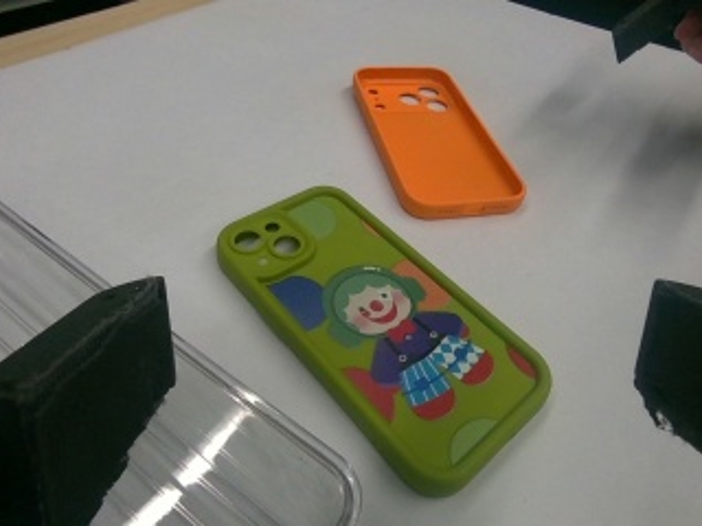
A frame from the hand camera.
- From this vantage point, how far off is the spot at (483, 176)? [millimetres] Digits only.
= 296
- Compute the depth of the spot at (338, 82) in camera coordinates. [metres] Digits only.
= 0.363
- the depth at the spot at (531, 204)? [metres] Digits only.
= 0.285
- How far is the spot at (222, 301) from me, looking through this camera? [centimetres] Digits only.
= 21.6
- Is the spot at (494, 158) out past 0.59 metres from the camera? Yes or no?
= No.
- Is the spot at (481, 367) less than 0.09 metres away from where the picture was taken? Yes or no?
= No.
